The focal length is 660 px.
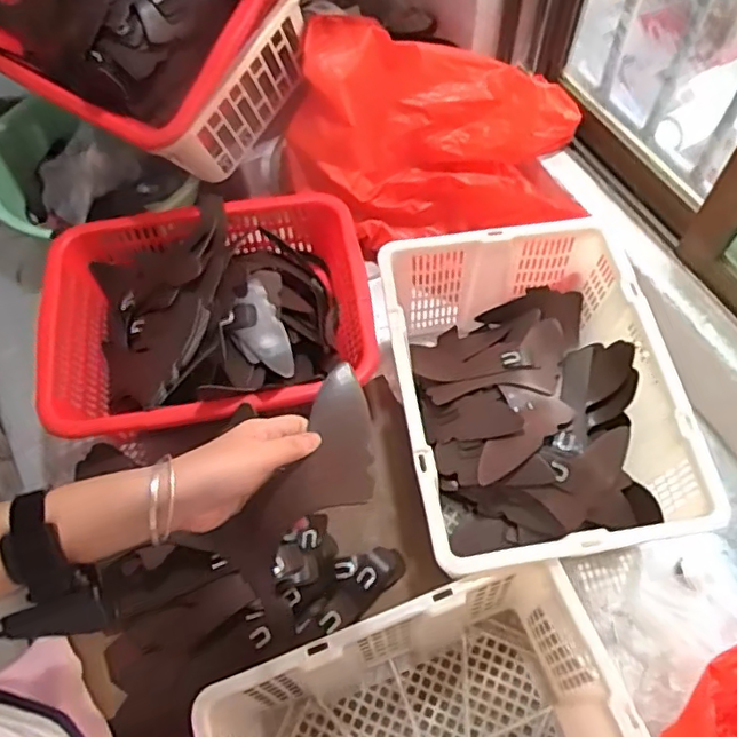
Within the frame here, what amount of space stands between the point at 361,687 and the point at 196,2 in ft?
2.722

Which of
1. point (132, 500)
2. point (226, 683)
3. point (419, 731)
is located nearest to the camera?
point (132, 500)

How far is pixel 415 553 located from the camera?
2.458 feet

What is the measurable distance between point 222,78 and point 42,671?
634 millimetres

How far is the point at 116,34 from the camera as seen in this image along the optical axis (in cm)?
80.7

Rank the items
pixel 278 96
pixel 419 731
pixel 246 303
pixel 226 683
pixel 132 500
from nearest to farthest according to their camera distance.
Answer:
pixel 132 500, pixel 226 683, pixel 419 731, pixel 246 303, pixel 278 96

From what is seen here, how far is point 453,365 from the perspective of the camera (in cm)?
86.4

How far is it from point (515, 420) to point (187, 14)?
2.090 ft

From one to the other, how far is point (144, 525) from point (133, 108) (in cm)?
60.5

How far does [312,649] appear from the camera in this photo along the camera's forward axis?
1.948 feet

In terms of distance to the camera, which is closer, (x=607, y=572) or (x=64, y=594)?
(x=64, y=594)

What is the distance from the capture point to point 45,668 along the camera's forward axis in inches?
24.48

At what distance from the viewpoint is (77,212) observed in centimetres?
96.7

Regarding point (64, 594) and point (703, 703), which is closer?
point (64, 594)

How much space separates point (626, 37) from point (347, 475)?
74.2 centimetres

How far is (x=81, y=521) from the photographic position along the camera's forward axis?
0.455 m

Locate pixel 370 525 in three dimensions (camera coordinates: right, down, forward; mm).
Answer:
(3, 190, 812)

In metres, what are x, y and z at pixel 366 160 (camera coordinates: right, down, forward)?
(-0.002, -0.290, 0.923)

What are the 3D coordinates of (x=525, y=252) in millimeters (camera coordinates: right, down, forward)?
(198, -146, 820)

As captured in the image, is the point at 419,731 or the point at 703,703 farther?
the point at 419,731

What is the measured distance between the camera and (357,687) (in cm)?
72.3

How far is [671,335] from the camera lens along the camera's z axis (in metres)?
0.830

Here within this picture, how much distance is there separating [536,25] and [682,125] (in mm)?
617
